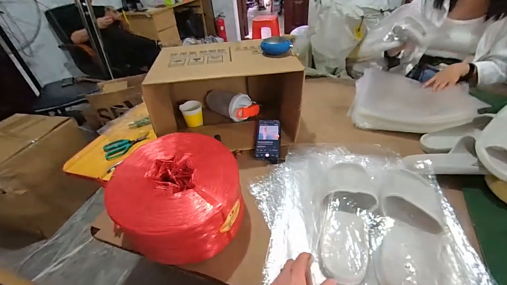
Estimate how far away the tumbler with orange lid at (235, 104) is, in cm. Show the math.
Edge pixels: (205, 101), (259, 110)
True size across the view: about 19.8 cm
Apparent size = sqrt((259 - 205)^2 + (110 - 101)^2) = 55 px
Focal length: about 240 px
Distance from the camera = focal length * true size / apparent size = 240 * 19.8 / 55 = 86.4 cm
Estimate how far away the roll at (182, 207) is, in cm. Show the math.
Edge pixels: (103, 199), (243, 199)
True size across the view: about 31.8 cm
Apparent size = 243 - 103 = 140 px
Distance from the camera = focal length * true size / apparent size = 240 * 31.8 / 140 = 54.5 cm
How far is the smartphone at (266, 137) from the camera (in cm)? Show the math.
Edge pixels: (268, 120), (267, 159)
True size across the view: about 12.2 cm
Apparent size = sqrt((268 - 267)^2 + (159 - 120)^2) = 39 px
Distance from the camera = focal length * true size / apparent size = 240 * 12.2 / 39 = 75.1 cm
